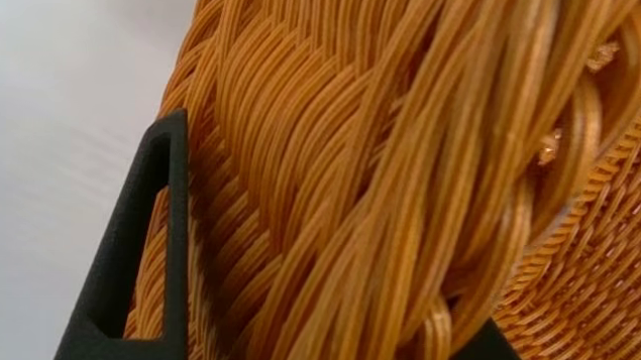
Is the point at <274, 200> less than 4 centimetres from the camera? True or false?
false
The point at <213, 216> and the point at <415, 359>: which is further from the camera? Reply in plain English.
Between the point at <415, 359> and the point at <213, 216>, the one that lies farther from the camera is the point at <213, 216>.
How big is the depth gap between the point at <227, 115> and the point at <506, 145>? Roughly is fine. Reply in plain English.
The camera's distance to the point at <227, 115> is greater than its distance to the point at <506, 145> by 5 centimetres.
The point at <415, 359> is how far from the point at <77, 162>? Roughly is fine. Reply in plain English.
The 3D distance between the point at <77, 162> and the point at <415, 359> comes to 18 centimetres.
